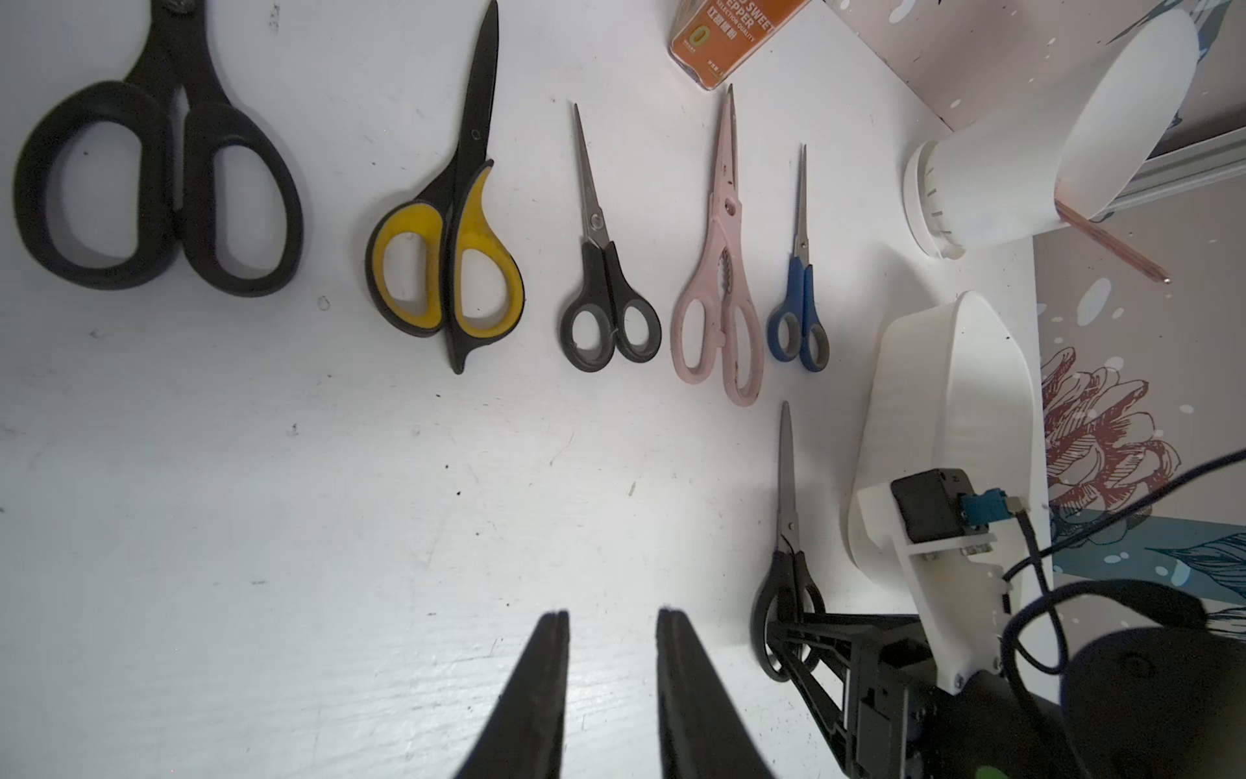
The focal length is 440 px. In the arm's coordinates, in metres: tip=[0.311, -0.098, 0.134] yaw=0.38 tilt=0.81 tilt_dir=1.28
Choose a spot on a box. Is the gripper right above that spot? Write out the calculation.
Box: at (720, 30)
Spot straight below the gripper: (469, 533)
Offset right in the picture: about 0.128 m
Offset up in the picture: about 0.267 m
Picture right, in the arm's axes = (cos(yaw), sin(yaw)) = (cos(0.38), sin(0.38)) = (0.929, 0.371)
Picture up, in the arm's axes = (-sin(yaw), cos(yaw)) = (-0.371, 0.929)
Move = offset right * picture right + offset up * picture up = 0.128 * (0.929, 0.371) + 0.267 * (-0.371, 0.929) = (0.020, 0.296) m
New position = tip + move = (0.311, -0.098) + (0.020, 0.296) = (0.331, 0.198) m
Length of the move = sqrt(0.020^2 + 0.296^2) = 0.297 m
Lined up (within 0.02 m)? 0.297 >= 0.02, so no
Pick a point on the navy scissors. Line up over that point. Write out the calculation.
Navy scissors: at (798, 315)
Spot straight below the gripper: (469, 533)
Offset right in the picture: about 0.231 m
Offset up in the picture: about 0.124 m
Picture right, in the arm's axes = (cos(yaw), sin(yaw)) = (cos(0.38), sin(0.38)) = (0.929, 0.371)
Picture up, in the arm's axes = (-sin(yaw), cos(yaw)) = (-0.371, 0.929)
Move = offset right * picture right + offset up * picture up = 0.231 * (0.929, 0.371) + 0.124 * (-0.371, 0.929) = (0.169, 0.201) m
New position = tip + move = (0.311, -0.098) + (0.169, 0.201) = (0.480, 0.103) m
Length of the move = sqrt(0.169^2 + 0.201^2) = 0.263 m
Lined up already (within 0.02 m)? 0.263 >= 0.02, so no
